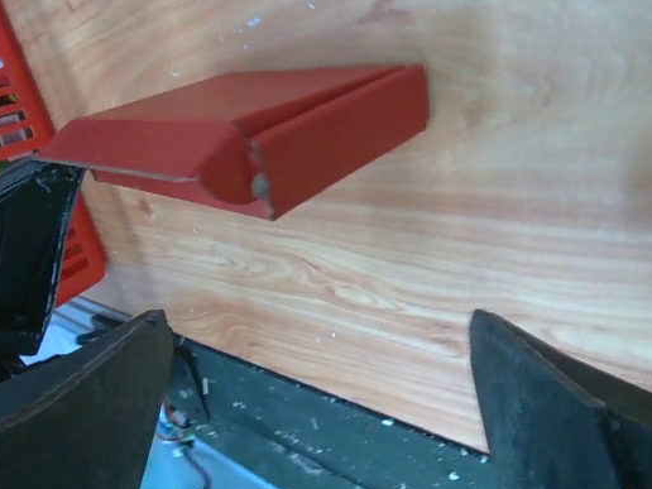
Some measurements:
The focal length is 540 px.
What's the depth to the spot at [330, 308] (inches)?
11.6 in.
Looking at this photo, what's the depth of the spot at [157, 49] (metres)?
0.311 m.
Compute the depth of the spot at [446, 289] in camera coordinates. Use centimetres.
23.4 cm.
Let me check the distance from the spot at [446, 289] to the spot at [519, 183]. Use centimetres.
6.1 cm.
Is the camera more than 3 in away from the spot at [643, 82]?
Yes.
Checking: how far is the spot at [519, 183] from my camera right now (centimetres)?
19.1 cm.
